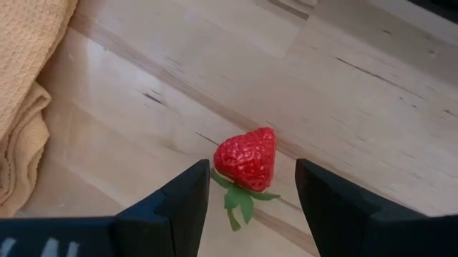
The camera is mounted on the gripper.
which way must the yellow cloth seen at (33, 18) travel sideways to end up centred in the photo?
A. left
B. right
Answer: B. right
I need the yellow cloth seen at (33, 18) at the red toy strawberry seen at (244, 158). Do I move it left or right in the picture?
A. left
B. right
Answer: B. right
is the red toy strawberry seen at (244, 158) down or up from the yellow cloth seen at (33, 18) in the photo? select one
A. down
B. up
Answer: A. down
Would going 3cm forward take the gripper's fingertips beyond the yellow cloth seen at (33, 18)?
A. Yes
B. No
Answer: B. No
